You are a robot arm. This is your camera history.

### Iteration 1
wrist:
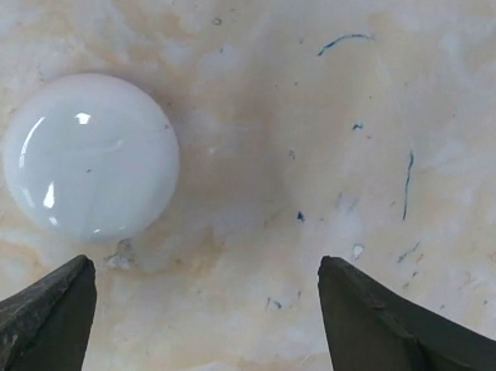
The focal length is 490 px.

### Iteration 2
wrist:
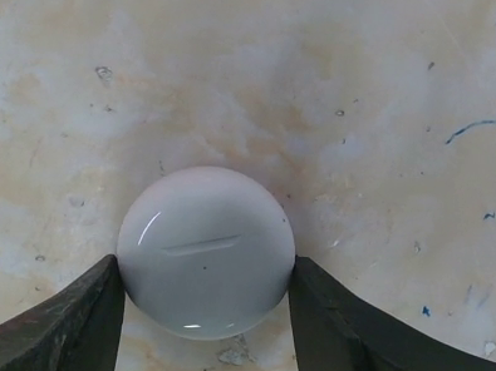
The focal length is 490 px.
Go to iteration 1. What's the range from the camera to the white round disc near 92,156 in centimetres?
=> From the look of it, the white round disc near 92,156 is 14.0cm from the camera.
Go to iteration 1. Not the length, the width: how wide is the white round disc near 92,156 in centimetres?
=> The real width of the white round disc near 92,156 is roughly 5.1cm.
